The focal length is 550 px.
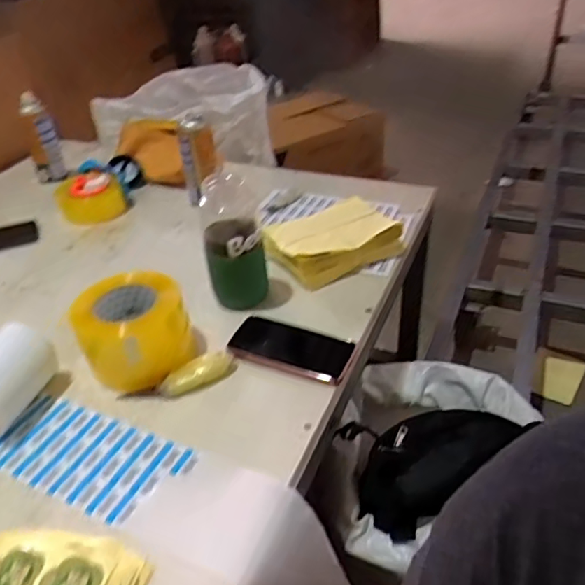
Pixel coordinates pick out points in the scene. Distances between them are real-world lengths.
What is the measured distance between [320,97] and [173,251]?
1.508 m

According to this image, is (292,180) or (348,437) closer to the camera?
(348,437)

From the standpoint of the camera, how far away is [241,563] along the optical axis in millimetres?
536

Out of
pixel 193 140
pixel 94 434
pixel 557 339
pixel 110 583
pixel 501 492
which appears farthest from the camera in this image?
pixel 557 339

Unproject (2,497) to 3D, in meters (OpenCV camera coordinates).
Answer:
(-0.303, 0.215, 0.571)

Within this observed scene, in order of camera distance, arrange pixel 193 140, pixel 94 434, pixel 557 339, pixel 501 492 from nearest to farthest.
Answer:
pixel 501 492, pixel 94 434, pixel 193 140, pixel 557 339

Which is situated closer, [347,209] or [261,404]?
[261,404]

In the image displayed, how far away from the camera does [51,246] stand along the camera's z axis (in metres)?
0.963

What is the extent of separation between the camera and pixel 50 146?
3.819ft

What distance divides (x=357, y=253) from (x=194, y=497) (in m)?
0.438

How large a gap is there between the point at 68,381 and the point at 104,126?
2.828 feet

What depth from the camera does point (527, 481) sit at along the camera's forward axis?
223 millimetres

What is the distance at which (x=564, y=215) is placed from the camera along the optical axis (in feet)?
6.176

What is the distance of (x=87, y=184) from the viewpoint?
1032 mm

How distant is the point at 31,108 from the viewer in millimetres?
1116

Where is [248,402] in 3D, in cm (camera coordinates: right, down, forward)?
(-5.6, 14.0, 69.8)

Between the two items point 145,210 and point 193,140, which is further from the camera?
point 145,210

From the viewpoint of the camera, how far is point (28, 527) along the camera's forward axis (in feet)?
1.773

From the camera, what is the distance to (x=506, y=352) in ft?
4.894

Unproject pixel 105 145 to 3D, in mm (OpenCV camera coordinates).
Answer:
(-477, -374, 1395)

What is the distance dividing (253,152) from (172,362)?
69.6cm

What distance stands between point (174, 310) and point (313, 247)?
9.48 inches

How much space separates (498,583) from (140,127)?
1103mm
